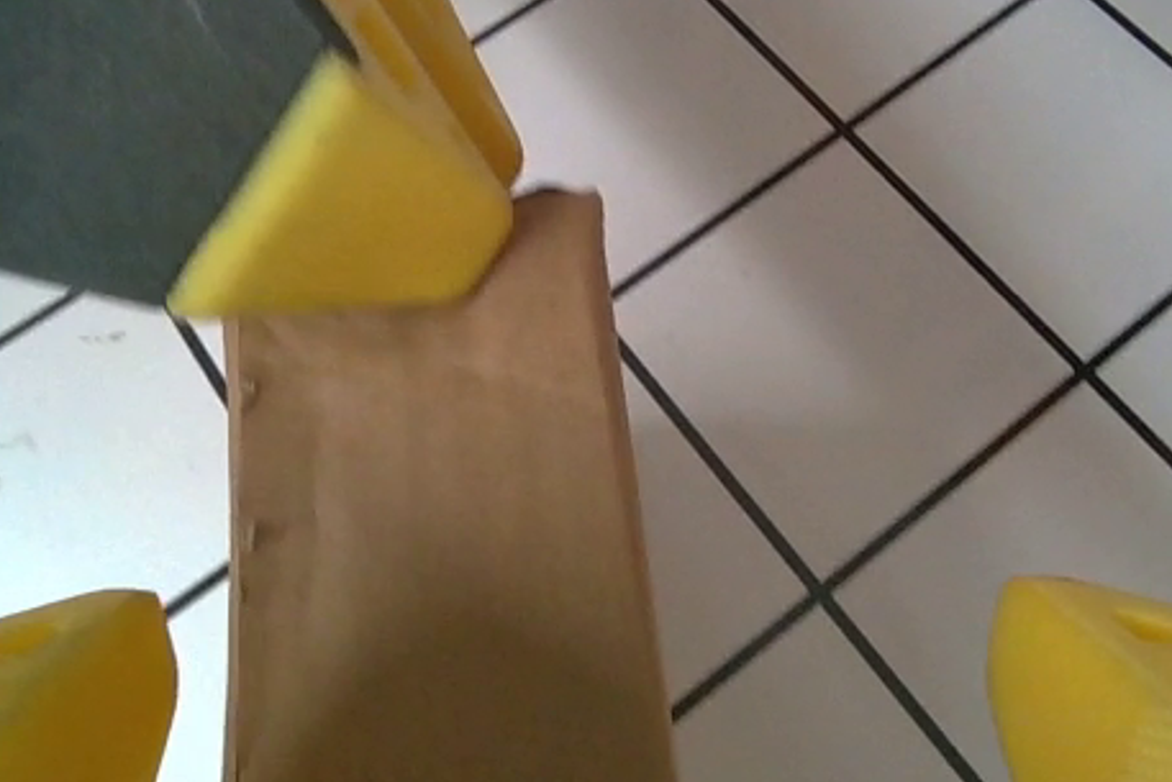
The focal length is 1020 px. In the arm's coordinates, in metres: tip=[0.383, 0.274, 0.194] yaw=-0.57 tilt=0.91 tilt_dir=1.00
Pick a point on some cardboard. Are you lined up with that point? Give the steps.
Cardboard: at (450, 703)
Where the gripper would land, going straight down: (578, 654)
Error right in the image ≈ -0.014 m
Error up in the image ≈ -0.004 m
Image right, in the arm's axes = (cos(yaw), sin(yaw)) = (cos(-0.57), sin(-0.57)) = (0.842, -0.540)
Image up, in the arm's axes = (-sin(yaw), cos(yaw)) = (0.540, 0.842)
Move = error right × image right + error up × image up = -0.014 × (0.842, -0.540) + (-0.004) × (0.540, 0.842) = (-0.014, 0.004) m
Target = tip + move = (0.383, 0.274) + (-0.014, 0.004) = (0.369, 0.278) m
Length of the move = √((-0.014)² + 0.004²) = 0.015 m
Lined up (within 0.02 m)? 0.015 < 0.02, so yes
